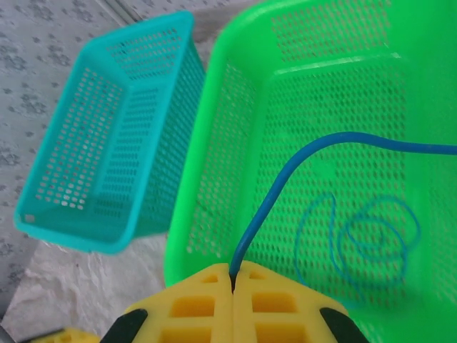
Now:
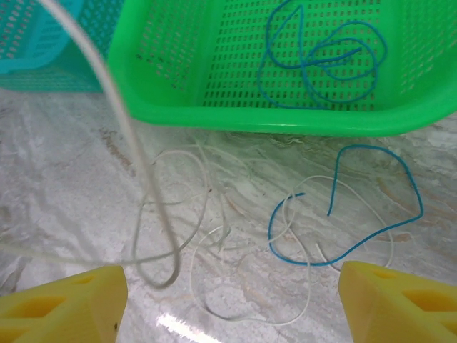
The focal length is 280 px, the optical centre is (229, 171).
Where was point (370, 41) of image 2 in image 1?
[399, 219]
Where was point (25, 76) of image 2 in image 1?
[98, 233]
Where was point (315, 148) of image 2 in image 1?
hidden
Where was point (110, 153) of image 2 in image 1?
hidden
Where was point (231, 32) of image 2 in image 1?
[267, 189]
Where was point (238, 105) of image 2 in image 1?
[275, 267]
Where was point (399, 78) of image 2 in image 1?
[428, 272]
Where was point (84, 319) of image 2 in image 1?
on the gripper
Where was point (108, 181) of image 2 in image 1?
hidden
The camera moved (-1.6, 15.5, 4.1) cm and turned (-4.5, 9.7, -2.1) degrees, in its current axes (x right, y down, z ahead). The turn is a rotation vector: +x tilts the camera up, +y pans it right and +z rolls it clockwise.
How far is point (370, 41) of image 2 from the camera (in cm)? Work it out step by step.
Match in image 1: (399, 219)
Lens distortion: small
Without the rotation = (399, 219) rotated by (4.5, -9.7, 2.1) degrees = (337, 198)
Parallax in y = 198 − 41 = 157 px
Pixels from centre = 198 − 171 = 27 px
Depth = (focal length × move down − pixels from centre × move ahead) ÷ parallax = (280 × 15.5 − 27 × 4.1) ÷ 157 = (4340 − 110.7) ÷ 157 = 4229.3 ÷ 157 = 26.9 cm
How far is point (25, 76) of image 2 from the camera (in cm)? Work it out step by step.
Match in image 1: (98, 233)
Lens distortion: small
Without the rotation = (98, 233) rotated by (4.5, -9.7, 2.1) degrees = (35, 209)
Parallax in y = 209 − 76 = 133 px
Pixels from centre = 209 − 171 = 38 px
Depth = (focal length × move down − pixels from centre × move ahead) ÷ parallax = (280 × 15.5 − 38 × 4.1) ÷ 133 = (4340 − 155.8) ÷ 133 = 4184.2 ÷ 133 = 31.5 cm
